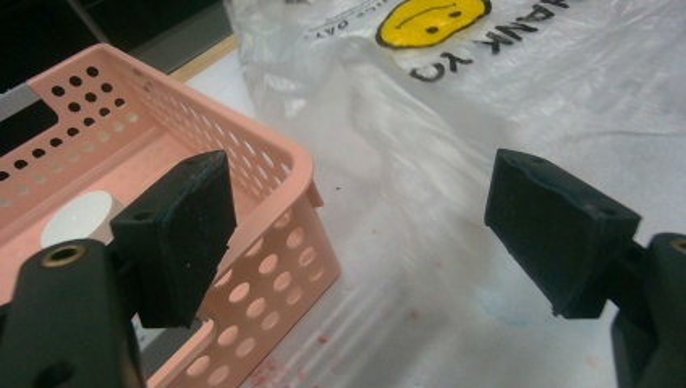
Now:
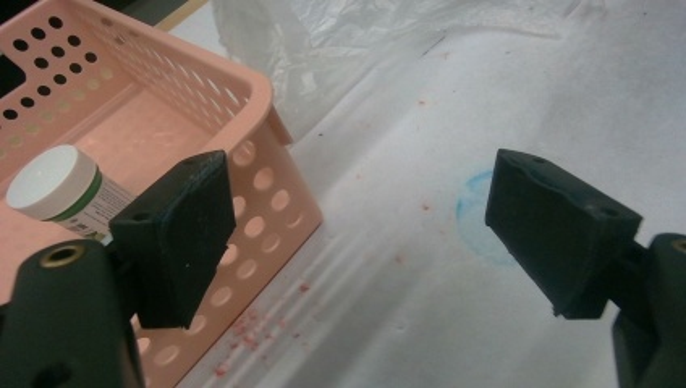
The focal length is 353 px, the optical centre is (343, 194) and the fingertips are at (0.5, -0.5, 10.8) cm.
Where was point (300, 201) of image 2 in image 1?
[322, 256]
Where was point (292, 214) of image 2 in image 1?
[315, 268]
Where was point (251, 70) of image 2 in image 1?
[292, 141]
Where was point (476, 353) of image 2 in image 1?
out of view
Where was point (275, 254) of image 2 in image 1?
[297, 306]
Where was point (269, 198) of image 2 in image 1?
[298, 254]
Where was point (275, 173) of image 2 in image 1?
[305, 232]
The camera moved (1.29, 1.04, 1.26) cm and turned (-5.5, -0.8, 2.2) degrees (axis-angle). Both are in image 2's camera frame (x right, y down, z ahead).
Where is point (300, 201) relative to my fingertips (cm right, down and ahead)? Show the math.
In image 1: (322, 256)
Lens distortion: small
Corrected for the turn = (322, 256) rotated by (5.5, 0.8, -2.2) degrees = (329, 222)
Parallax in x = 329 - 300 = 29 px
Pixels from centre = 329 - 343 = -14 px
Depth = (focal length * move right - pixels from centre * move ahead) / parallax = (353 * 1.29 - (-14) * 1.26) / 29 = (455.37 - (-17.64)) / 29 = 473.01 / 29 = 16.3 cm
Right of the camera = (x - centre x) * depth / focal length = (300 - 343) * 16.3 / 353 = -2.0 cm
Down from the camera = (y - centre y) * depth / focal length = (201 - 194) * 16.3 / 353 = 0.3 cm
From the fingertips = (right, down, depth) - fingertips = (-2.0, 0.3, 16.3) - (0.5, -0.5, 10.8) = (-2.5, 0.8, 5.5) cm
Between the fingers? no
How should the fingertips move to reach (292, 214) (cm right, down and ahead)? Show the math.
In image 1: (315, 268)
Lens distortion: small
Corrected for the turn = (315, 268) rotated by (5.5, 0.8, -2.2) degrees = (323, 234)
Parallax in x = 323 - 292 = 31 px
Pixels from centre = 323 - 343 = -20 px
Depth = (focal length * move right - pixels from centre * move ahead) / parallax = (353 * 1.29 - (-20) * 1.26) / 31 = (455.37 - (-25.2)) / 31 = 480.57 / 31 = 15.5 cm
Right of the camera = (x - centre x) * depth / focal length = (292 - 343) * 15.5 / 353 = -2.2 cm
Down from the camera = (y - centre y) * depth / focal length = (214 - 194) * 15.5 / 353 = 0.9 cm
From the fingertips = (right, down, depth) - fingertips = (-2.2, 0.9, 15.5) - (0.5, -0.5, 10.8) = (-2.7, 1.4, 4.7) cm
Between the fingers? no
